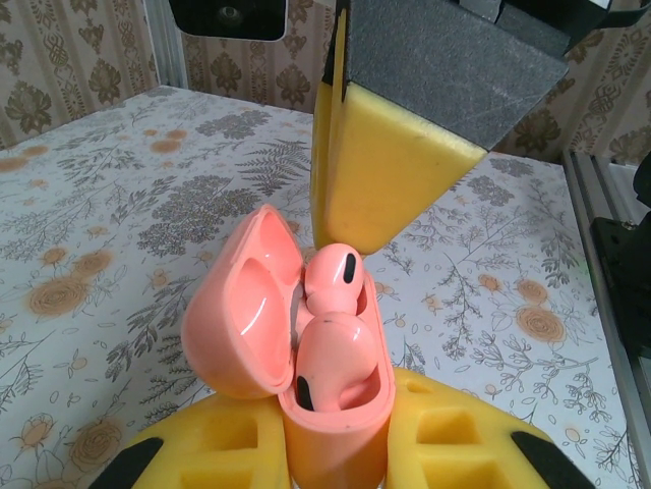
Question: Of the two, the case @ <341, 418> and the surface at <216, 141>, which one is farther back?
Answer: the surface at <216, 141>

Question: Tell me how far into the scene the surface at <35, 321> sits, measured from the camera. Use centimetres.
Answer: about 30.0 centimetres

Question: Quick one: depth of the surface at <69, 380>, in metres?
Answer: about 0.264 metres

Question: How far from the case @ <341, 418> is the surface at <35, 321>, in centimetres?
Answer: about 32.8 centimetres

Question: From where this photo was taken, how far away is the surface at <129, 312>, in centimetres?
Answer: about 31.3 centimetres

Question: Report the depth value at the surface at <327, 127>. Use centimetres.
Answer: about 13.0 centimetres

